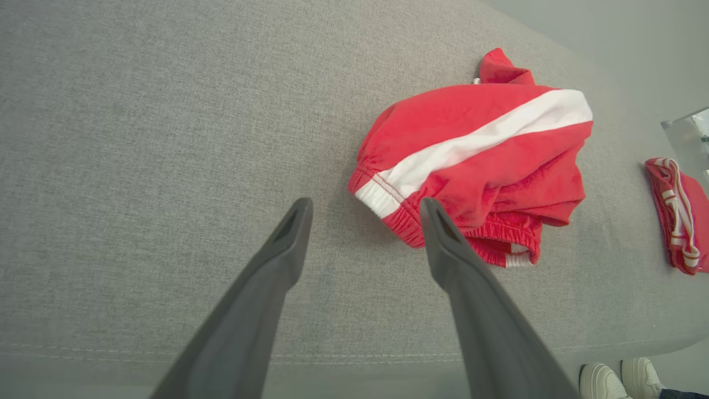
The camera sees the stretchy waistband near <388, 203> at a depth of 14.5 centimeters.
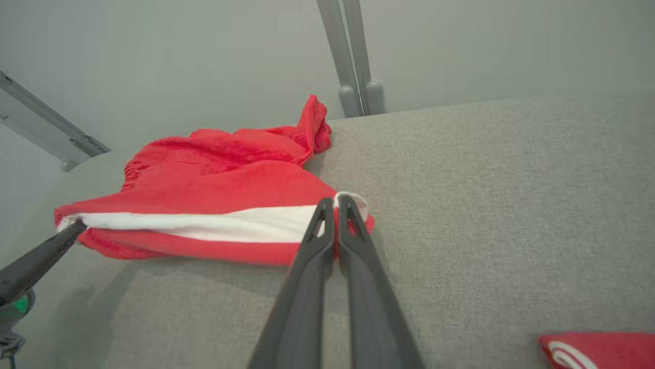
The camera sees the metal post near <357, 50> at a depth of 53.9 centimeters.
